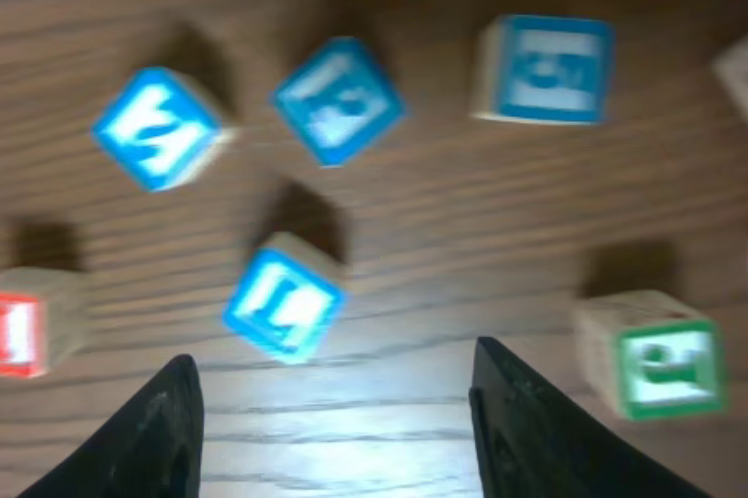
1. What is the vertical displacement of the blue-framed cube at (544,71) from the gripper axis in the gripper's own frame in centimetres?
Up: 4.0 cm.
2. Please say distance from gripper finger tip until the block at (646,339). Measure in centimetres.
12.4 cm.
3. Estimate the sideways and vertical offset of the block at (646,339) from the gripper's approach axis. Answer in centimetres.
Right: 10.1 cm and down: 3.7 cm.
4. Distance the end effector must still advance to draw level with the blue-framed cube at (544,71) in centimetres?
8.8 cm.
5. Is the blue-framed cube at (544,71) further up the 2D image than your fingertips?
Yes.
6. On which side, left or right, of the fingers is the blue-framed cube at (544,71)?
Right.
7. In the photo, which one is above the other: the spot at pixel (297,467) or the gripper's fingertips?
The gripper's fingertips.
